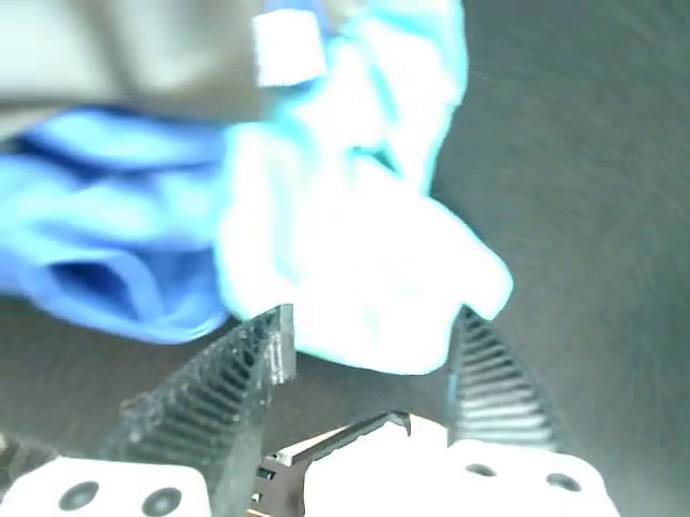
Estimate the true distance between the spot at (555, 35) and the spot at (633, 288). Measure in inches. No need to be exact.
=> 4 in.
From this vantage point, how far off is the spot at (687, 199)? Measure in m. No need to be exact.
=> 0.20 m.
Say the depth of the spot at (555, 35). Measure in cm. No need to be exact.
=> 19 cm.
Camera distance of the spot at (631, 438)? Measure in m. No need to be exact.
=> 0.23 m.
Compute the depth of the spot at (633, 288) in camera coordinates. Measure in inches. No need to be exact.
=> 8 in.
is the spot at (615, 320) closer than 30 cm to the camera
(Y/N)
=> Y.
